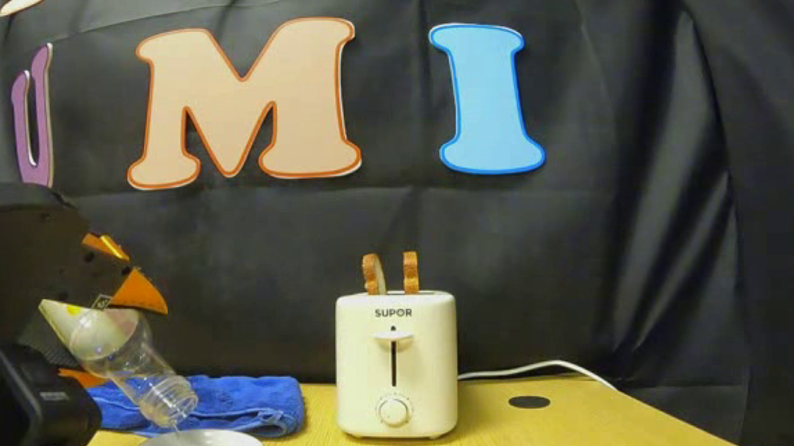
[request] What's the camera's distance to the white toaster?
[reply] 436 millimeters
[request] Between the blue towel at [252, 406] and the white toaster at [395, 326], how far is it?
[reply] 197 millimeters
[request] I'd like to know the width of the white toaster.
[reply] 127 millimeters
[request] Tell me the distance between the camera and the blue towel.
[reply] 471 millimeters
